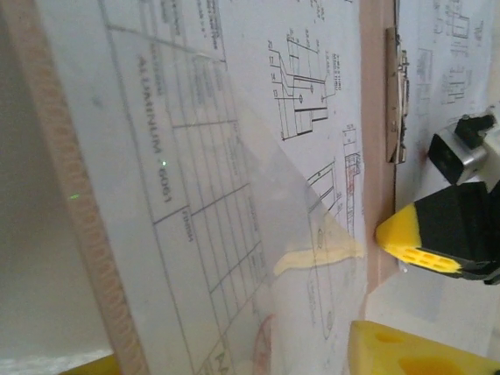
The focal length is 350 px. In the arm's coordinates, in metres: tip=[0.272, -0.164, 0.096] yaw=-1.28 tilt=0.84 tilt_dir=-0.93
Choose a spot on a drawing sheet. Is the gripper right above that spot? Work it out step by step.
Drawing sheet: pixel (447, 34)
Where the gripper would land: (154, 269)
Offset right in the image ~ 0.284 m
Offset up in the image ~ 0.148 m
Image right, in the arm's axes = (cos(yaw), sin(yaw)) = (cos(-1.28), sin(-1.28)) = (0.287, -0.958)
Image up, in the arm's axes = (-sin(yaw), cos(yaw)) = (0.958, 0.287)
Move = offset right * image right + offset up * image up = 0.284 * (0.287, -0.958) + 0.148 * (0.958, 0.287) = (0.223, -0.230) m
Target = tip + move = (0.272, -0.164) + (0.223, -0.230) = (0.495, -0.394) m
Length of the move = sqrt(0.223**2 + (-0.230)**2) = 0.320 m
Lined up (within 0.02 m)? 0.320 >= 0.02, so no
